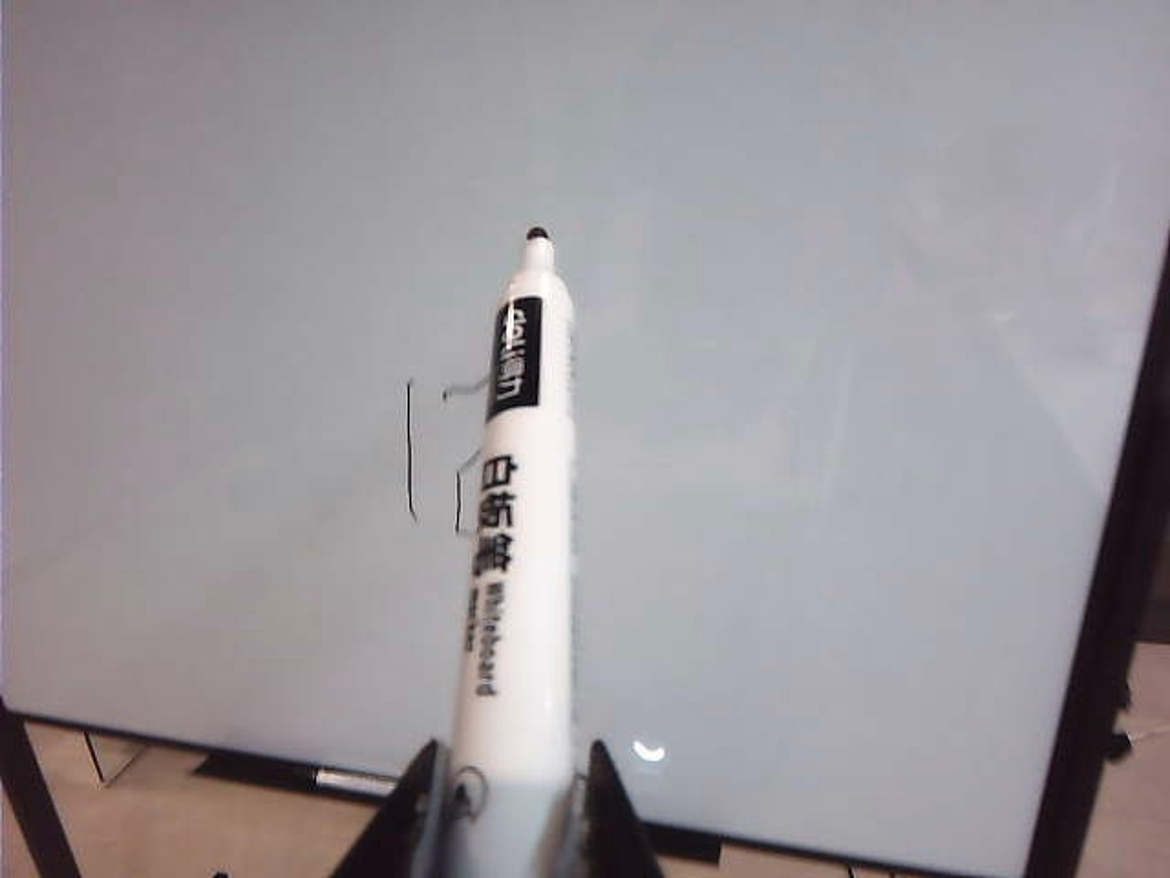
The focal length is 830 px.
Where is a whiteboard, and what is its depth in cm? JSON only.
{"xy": [823, 366], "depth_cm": 62.9}
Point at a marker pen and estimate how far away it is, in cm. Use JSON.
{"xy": [516, 547], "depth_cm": 12.0}
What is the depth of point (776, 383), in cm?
64.2
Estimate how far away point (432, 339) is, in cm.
70.5
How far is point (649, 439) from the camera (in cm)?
68.7
